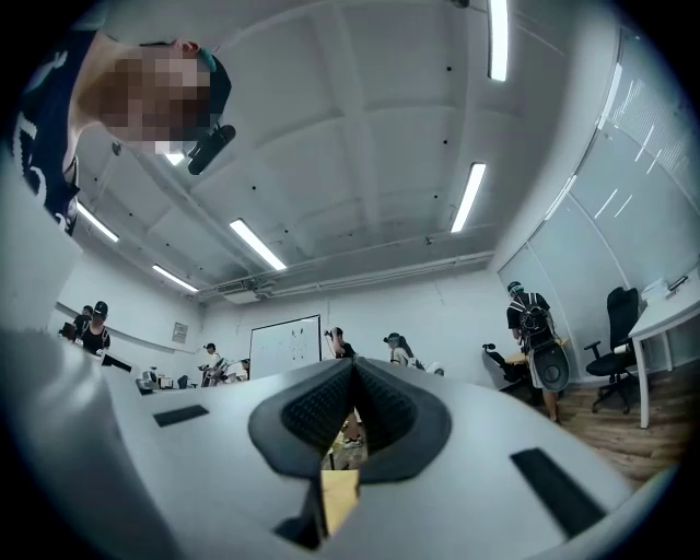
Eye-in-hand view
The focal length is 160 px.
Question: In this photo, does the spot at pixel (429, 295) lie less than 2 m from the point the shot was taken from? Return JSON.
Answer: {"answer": false}

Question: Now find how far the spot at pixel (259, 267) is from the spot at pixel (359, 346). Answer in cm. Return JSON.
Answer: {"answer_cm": 300.0}

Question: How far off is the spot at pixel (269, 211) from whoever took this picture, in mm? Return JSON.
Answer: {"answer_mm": 2763}

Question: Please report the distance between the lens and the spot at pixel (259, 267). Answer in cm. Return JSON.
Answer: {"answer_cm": 377.9}

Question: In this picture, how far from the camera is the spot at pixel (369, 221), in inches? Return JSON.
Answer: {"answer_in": 133.4}

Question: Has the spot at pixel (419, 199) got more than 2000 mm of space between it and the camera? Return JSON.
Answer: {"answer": true}

